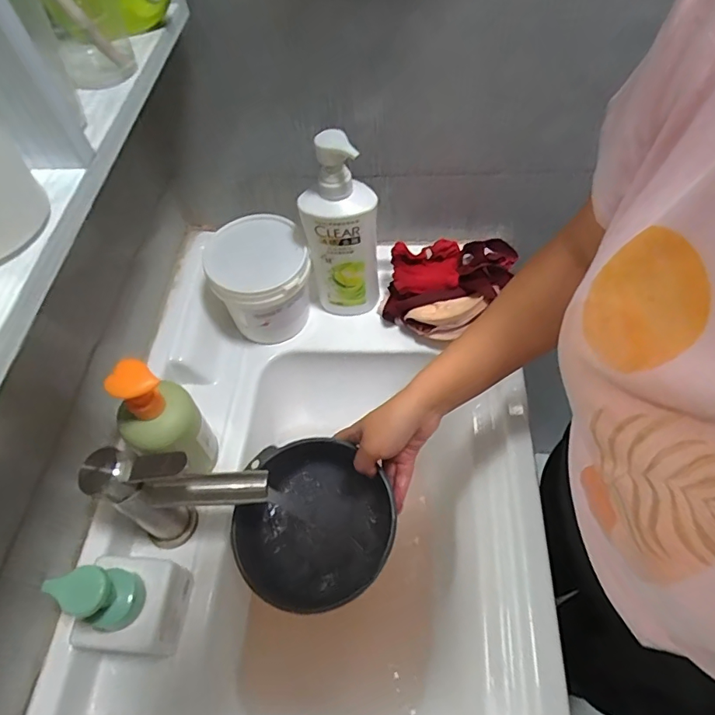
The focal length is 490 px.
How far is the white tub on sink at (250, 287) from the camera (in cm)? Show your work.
Edge pixels: (258, 213), (257, 343)
Physical size ≈ 16.7 cm
Size in the image = √((258 − 257)² + (343 − 213)²) = 130 px
Depth = focal length × physical size / size in the image = 490 × 16.7 / 130 = 62.9 cm
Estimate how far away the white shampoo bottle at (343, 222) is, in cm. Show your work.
Edge pixels: (336, 128), (338, 315)
Physical size ≈ 22.1 cm
Size in the image = √((338 − 336)² + (315 − 128)²) = 187 px
Depth = focal length × physical size / size in the image = 490 × 22.1 / 187 = 57.9 cm
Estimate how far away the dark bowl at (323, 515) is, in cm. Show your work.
Edge pixels: (313, 438), (313, 614)
Physical size ≈ 18.3 cm
Size in the image = 614 − 438 = 176 px
Depth = focal length × physical size / size in the image = 490 × 18.3 / 176 = 50.9 cm
